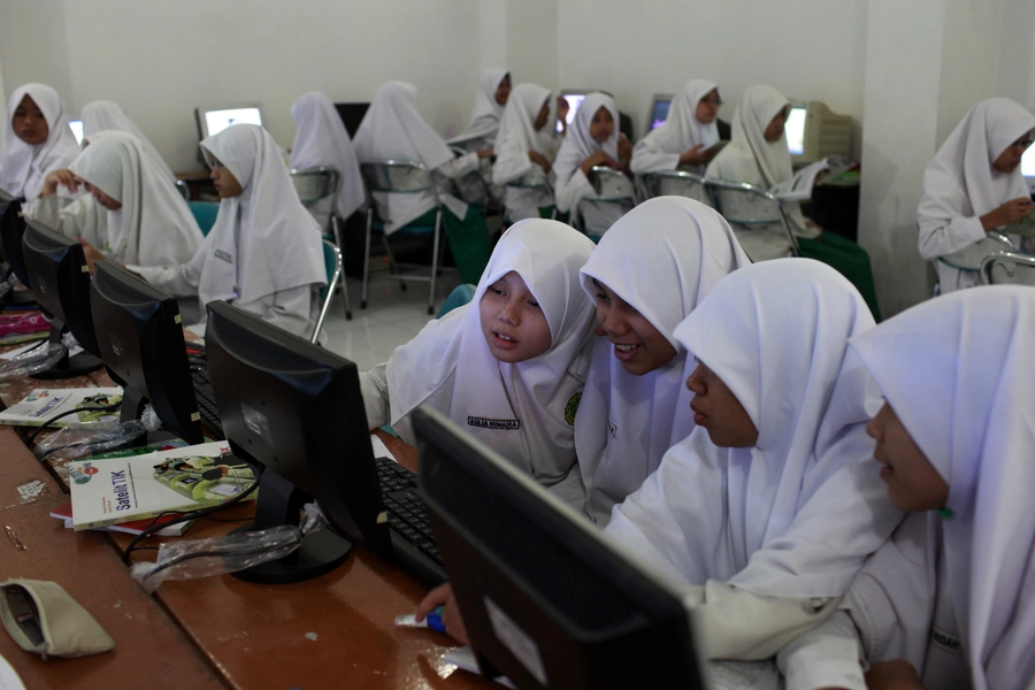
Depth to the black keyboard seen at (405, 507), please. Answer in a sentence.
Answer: The black keyboard seen at (405, 507) sits about 2.01 m away.
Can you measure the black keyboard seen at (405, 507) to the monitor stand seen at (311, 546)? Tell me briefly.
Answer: roughly 0.15 m
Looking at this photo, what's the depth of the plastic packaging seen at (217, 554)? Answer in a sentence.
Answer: I'd estimate 1.89 m.
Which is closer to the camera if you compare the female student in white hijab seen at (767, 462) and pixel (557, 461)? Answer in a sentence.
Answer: The closer one is the female student in white hijab seen at (767, 462).
